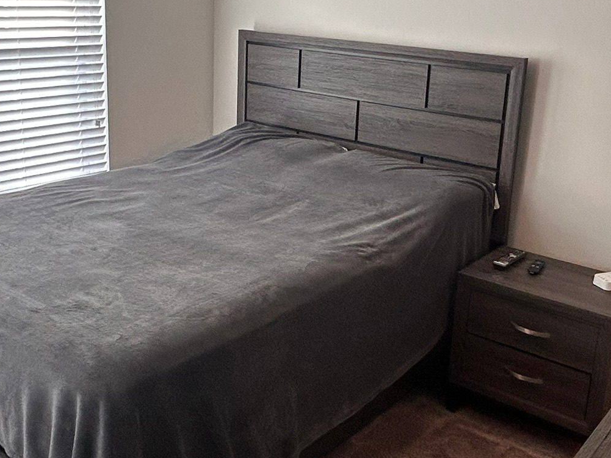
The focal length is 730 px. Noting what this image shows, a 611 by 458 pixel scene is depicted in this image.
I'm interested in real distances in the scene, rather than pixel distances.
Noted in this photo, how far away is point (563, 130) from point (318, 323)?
1424 mm

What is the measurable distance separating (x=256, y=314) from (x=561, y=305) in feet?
3.85

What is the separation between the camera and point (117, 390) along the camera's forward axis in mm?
1675

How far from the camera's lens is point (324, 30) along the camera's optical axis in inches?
142

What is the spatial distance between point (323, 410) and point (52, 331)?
0.85 m

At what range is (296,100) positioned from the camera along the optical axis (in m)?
3.68

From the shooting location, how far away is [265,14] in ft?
12.6

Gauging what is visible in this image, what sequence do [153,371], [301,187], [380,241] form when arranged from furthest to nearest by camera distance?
[301,187] > [380,241] > [153,371]

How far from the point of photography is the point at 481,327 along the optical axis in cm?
279

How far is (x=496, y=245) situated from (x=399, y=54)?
3.12 feet

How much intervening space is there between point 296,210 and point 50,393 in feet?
4.26

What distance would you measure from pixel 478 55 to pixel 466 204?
0.67 metres

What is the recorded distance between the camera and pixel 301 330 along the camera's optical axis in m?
2.13

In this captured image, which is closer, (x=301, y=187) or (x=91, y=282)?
(x=91, y=282)

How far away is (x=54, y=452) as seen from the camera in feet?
5.63

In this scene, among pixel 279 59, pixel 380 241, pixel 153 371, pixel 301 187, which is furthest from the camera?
pixel 279 59

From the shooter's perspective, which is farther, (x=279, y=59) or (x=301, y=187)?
(x=279, y=59)

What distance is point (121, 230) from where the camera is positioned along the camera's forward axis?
256 centimetres

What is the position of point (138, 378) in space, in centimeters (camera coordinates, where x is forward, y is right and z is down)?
(171, -38, 34)

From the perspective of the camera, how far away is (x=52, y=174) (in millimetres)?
3572

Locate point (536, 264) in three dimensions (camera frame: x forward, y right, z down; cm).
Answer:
(288, 90, 14)

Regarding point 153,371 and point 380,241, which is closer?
point 153,371

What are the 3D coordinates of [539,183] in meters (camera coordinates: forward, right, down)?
(3.06, 0.98, -0.19)
